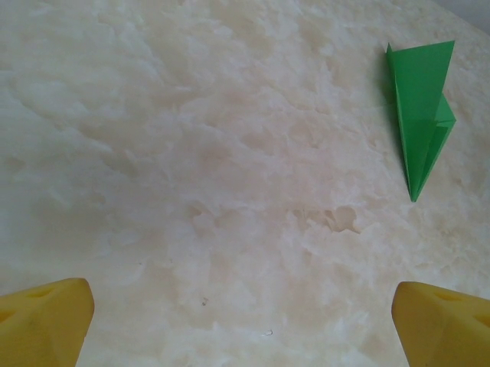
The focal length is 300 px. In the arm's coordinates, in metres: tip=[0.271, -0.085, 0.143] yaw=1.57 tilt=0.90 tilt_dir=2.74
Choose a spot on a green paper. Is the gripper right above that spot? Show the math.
Green paper: at (419, 68)
Going straight down, the gripper lands at: (156, 294)
Error right in the image ≈ 0.278 m
Error up in the image ≈ 0.258 m
Image right, in the arm's axes = (cos(yaw), sin(yaw)) = (cos(1.57), sin(1.57)) = (0.001, 1.000)
Image up, in the arm's axes = (-sin(yaw), cos(yaw)) = (-1.000, 0.001)
Move = error right * image right + error up * image up = 0.278 * (0.001, 1.000) + 0.258 * (-1.000, 0.001) = (-0.258, 0.278) m
New position = tip + move = (0.271, -0.085) + (-0.258, 0.278) = (0.013, 0.193) m
Distance to move = sqrt((-0.258)^2 + 0.278^2) = 0.379 m
Lined up (within 0.02 m)? 0.379 >= 0.02, so no
